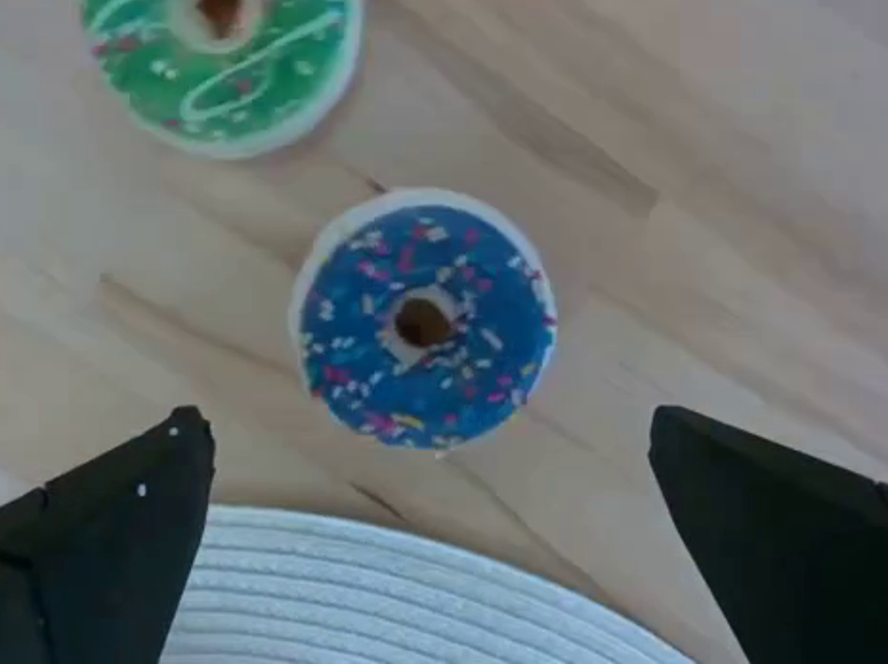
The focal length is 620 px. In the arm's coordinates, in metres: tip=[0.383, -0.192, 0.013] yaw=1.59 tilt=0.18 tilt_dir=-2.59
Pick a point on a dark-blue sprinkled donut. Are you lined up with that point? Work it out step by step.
Dark-blue sprinkled donut: at (421, 331)
Where the gripper would land: (435, 422)
Gap right in the picture ≈ -0.004 m
Gap up in the picture ≈ 0.017 m
Picture right, in the arm's axes = (cos(yaw), sin(yaw)) = (cos(1.59), sin(1.59)) = (-0.019, 1.000)
Picture up, in the arm's axes = (-sin(yaw), cos(yaw)) = (-1.000, -0.019)
Move = gap right * picture right + gap up * picture up = -0.004 * (-0.019, 1.000) + 0.017 * (-1.000, -0.019) = (-0.017, -0.004) m
Goal = tip + move = (0.383, -0.192) + (-0.017, -0.004) = (0.366, -0.196) m
Distance to move = sqrt((-0.017)^2 + (-0.004)^2) = 0.017 m
Lined up (within 0.02 m)? 0.017 < 0.02, so yes
